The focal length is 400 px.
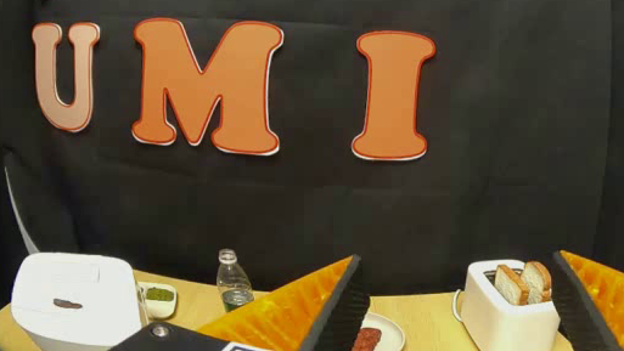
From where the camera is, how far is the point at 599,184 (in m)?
0.790

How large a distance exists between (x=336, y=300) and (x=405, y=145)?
0.726 metres

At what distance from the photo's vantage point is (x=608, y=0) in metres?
0.659

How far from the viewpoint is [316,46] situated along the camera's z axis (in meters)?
0.776

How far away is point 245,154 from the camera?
0.860 metres

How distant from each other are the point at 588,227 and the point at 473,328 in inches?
18.99

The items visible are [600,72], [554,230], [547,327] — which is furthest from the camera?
[554,230]

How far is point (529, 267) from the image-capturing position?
546 mm

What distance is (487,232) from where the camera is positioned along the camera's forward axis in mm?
864

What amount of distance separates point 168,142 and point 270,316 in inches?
32.14

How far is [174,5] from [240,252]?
0.647 meters

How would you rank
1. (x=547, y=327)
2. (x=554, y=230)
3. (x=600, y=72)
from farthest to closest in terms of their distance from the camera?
1. (x=554, y=230)
2. (x=600, y=72)
3. (x=547, y=327)

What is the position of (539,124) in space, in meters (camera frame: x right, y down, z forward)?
(0.511, -0.118, 0.769)

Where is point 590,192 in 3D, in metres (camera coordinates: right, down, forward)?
(0.675, 0.084, 0.798)

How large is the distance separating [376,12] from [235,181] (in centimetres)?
52.0

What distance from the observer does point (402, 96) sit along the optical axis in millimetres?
788

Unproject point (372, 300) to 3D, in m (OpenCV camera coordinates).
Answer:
(0.117, 0.337, 0.878)

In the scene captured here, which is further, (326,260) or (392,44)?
(326,260)

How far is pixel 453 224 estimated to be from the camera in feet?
2.839

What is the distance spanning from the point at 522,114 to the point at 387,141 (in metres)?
0.315

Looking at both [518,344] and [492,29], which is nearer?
[518,344]

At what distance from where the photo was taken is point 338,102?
80.7cm
